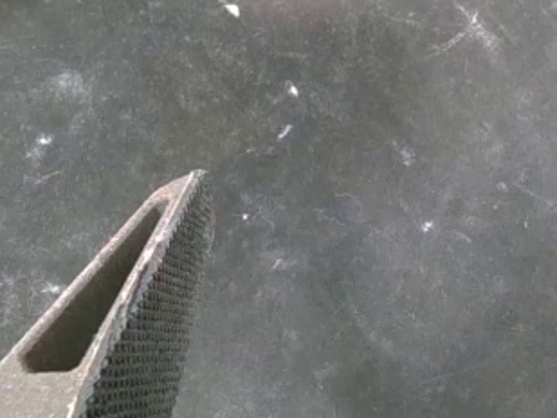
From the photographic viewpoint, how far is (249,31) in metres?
0.220

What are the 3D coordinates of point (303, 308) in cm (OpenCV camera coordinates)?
(1.0, 3.6, 21.5)

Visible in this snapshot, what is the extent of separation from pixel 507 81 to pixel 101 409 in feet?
0.676

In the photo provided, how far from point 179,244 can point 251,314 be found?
110 millimetres

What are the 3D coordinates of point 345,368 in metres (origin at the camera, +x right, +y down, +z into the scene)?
(0.025, 0.059, 0.214)

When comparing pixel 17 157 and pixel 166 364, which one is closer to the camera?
pixel 166 364

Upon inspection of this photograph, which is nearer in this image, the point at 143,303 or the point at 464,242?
the point at 143,303

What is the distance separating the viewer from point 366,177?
221 millimetres

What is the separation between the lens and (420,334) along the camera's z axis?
21.8 cm

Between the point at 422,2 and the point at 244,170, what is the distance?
0.099 meters

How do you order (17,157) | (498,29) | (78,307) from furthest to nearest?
1. (498,29)
2. (17,157)
3. (78,307)

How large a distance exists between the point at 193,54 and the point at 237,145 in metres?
0.036

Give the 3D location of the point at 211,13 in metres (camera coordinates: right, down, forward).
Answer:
(-0.023, -0.072, 0.219)

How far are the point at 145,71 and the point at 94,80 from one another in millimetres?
17

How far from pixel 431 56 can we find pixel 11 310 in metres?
0.175

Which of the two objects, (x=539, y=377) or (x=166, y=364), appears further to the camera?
(x=539, y=377)

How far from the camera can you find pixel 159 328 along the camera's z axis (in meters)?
0.098

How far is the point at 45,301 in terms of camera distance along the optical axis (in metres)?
0.206

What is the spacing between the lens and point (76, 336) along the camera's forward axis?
8.8 cm

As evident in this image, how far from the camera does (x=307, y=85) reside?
0.724ft

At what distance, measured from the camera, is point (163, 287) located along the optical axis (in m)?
0.100

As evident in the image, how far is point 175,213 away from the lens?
4.24 inches

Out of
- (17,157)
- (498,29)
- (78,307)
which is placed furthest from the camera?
(498,29)
